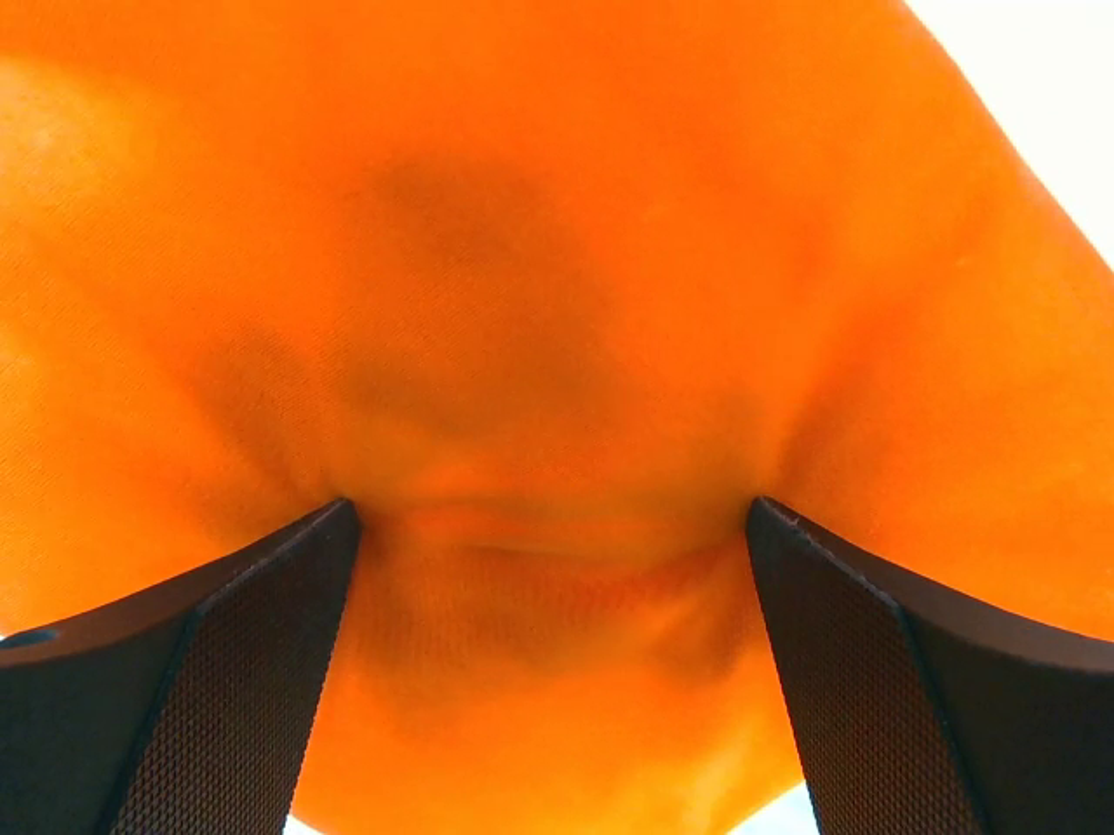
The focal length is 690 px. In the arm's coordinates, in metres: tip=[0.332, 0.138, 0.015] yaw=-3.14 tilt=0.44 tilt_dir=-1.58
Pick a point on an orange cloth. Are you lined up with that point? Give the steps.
Orange cloth: at (543, 279)
Where the gripper would land: (551, 513)
Gap right in the image ≈ -0.001 m
Gap up in the image ≈ 0.054 m
Image right, in the arm's axes = (cos(yaw), sin(yaw)) = (cos(-3.14), sin(-3.14)) = (-1.000, -0.002)
Image up, in the arm's axes = (-sin(yaw), cos(yaw)) = (0.002, -1.000)
Move = gap right * image right + gap up * image up = -0.001 * (-1.000, -0.002) + 0.054 * (0.002, -1.000) = (0.001, -0.054) m
Target = tip + move = (0.332, 0.138) + (0.001, -0.054) = (0.333, 0.084) m
Length of the move = sqrt(0.001^2 + (-0.054)^2) = 0.054 m
Lined up (within 0.02 m)? 0.054 >= 0.02, so no
